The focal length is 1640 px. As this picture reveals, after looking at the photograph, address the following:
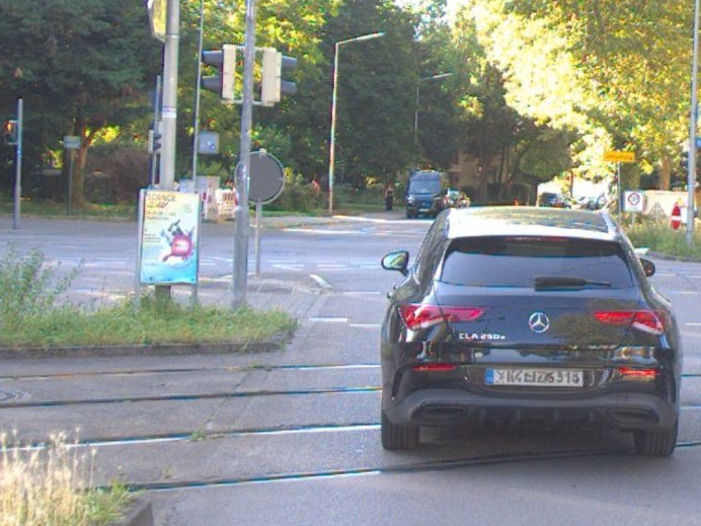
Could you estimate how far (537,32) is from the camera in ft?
202

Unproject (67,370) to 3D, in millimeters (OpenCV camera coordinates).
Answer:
(-2221, 803, 13505)

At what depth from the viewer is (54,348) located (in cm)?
1428

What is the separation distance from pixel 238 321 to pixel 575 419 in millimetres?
7857

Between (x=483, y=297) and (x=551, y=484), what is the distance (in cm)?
101

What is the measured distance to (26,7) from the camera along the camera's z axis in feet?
167

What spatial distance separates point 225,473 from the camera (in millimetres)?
9021

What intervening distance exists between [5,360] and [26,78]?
39188mm

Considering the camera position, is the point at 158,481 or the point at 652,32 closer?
the point at 158,481

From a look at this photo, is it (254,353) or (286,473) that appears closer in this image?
(286,473)

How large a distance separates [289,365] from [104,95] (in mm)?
40645

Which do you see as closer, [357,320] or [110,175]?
[357,320]

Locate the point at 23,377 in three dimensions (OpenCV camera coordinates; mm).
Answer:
(-2485, 829, 13130)

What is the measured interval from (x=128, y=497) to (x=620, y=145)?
53.5 m

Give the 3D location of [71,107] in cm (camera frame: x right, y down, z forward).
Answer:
(-891, -479, 5422)

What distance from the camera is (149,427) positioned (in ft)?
34.8

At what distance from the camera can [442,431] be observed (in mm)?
9644

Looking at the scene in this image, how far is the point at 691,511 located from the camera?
7916 millimetres

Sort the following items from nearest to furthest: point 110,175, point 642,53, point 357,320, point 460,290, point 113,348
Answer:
point 460,290 → point 113,348 → point 357,320 → point 642,53 → point 110,175

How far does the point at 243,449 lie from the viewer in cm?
983

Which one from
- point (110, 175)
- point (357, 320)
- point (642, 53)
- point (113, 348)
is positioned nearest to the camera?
point (113, 348)

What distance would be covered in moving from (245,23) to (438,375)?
58.6 m

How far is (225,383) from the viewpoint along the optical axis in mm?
12826
